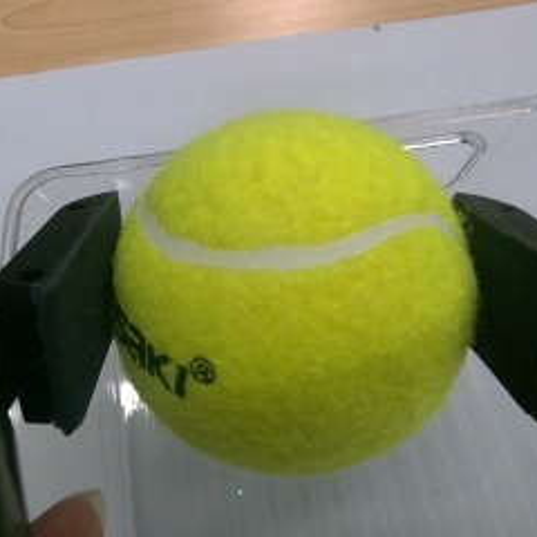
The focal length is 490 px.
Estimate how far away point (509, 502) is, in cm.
15.1
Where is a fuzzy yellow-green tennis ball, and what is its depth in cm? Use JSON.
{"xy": [294, 291], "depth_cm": 7.5}
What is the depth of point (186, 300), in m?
0.080
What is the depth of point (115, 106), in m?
0.221
